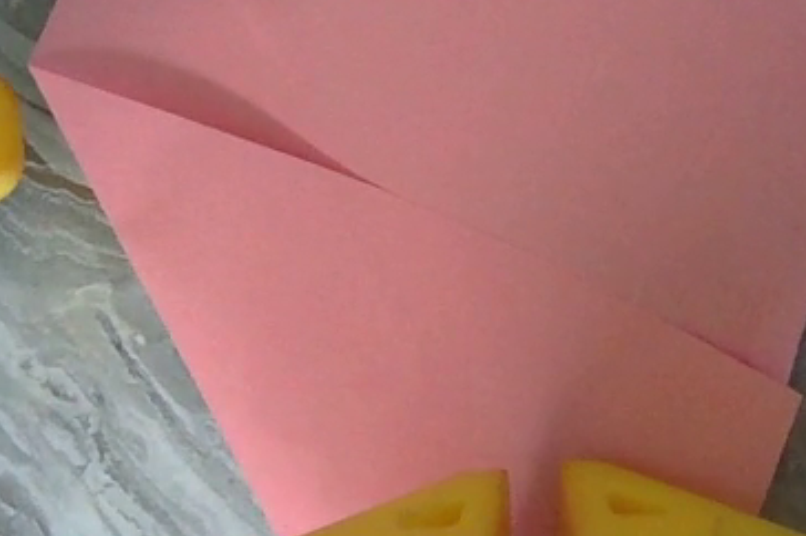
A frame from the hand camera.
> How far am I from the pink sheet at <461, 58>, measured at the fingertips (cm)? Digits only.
4.9
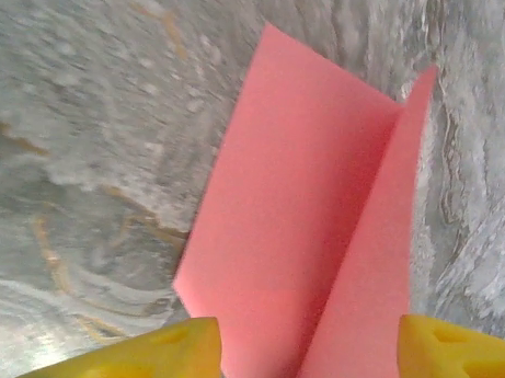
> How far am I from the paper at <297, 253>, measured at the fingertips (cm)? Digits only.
10.1
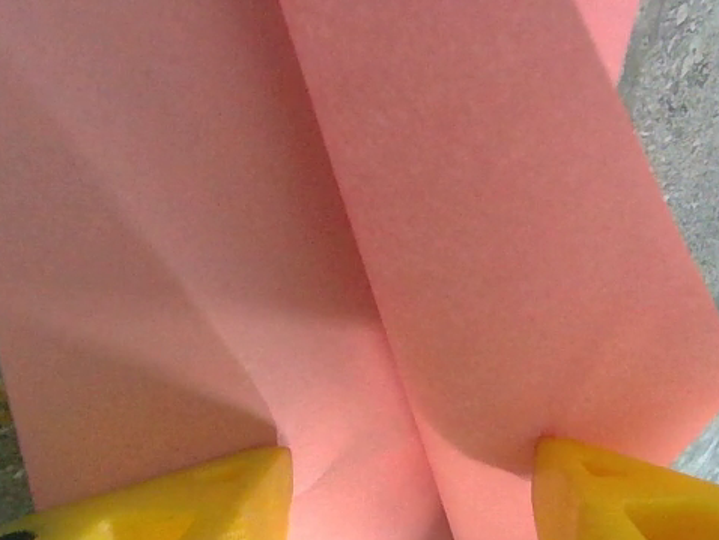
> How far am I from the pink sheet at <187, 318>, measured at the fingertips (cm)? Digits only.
4.5
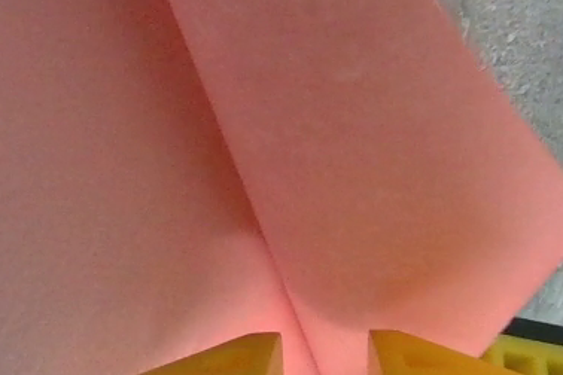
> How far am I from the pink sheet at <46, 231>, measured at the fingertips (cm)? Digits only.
4.7
